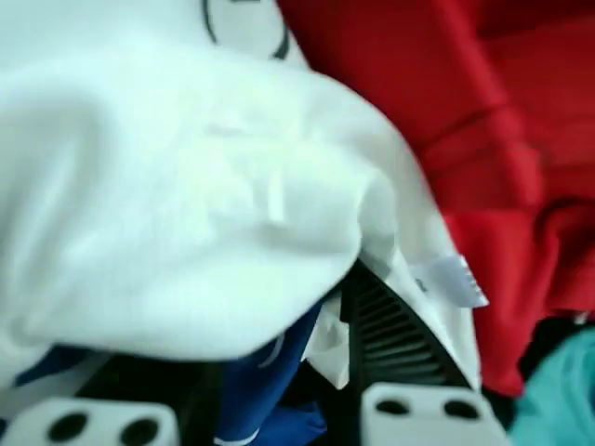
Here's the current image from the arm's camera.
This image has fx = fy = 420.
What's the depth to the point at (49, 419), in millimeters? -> 69mm
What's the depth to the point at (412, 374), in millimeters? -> 85mm
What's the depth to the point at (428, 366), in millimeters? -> 87mm
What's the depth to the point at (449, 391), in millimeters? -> 79mm
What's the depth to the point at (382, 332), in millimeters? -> 97mm
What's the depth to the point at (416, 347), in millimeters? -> 92mm
